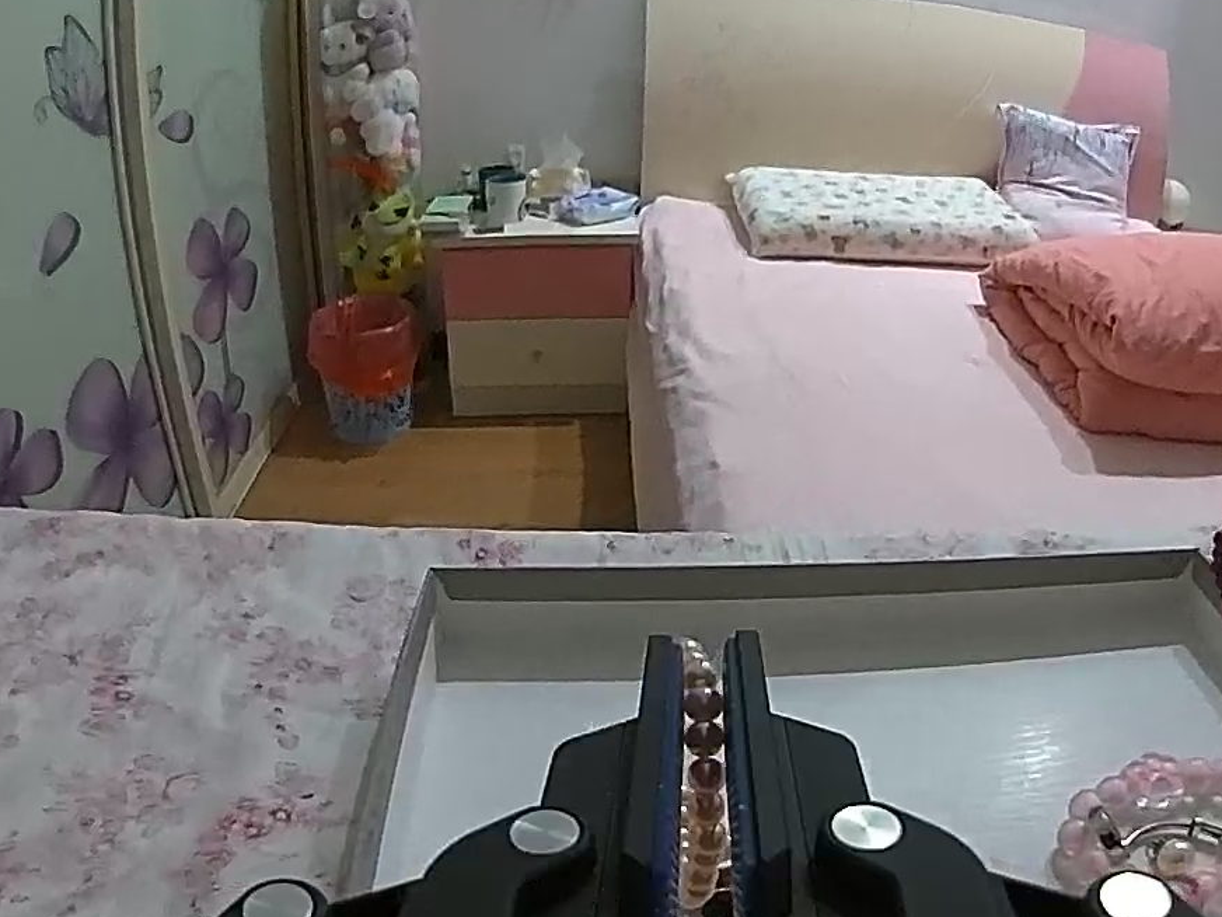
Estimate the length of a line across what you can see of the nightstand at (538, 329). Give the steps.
Actual size ≈ 46.4 cm
Edges: (536, 217), (540, 414)
Apparent size = √((540 − 536)² + (414 − 217)²) = 197 px
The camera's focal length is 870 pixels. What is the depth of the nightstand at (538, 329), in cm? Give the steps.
Depth = focal length × actual size ÷ apparent size = 870 × 46.4 ÷ 197 = 204.9 cm
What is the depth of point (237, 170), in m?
1.603
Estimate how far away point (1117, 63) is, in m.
2.029
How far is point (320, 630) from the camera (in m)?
0.318
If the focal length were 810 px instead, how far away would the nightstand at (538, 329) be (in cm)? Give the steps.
Depth = focal length × actual size ÷ apparent size = 810 × 46.4 ÷ 197 = 190.8 cm
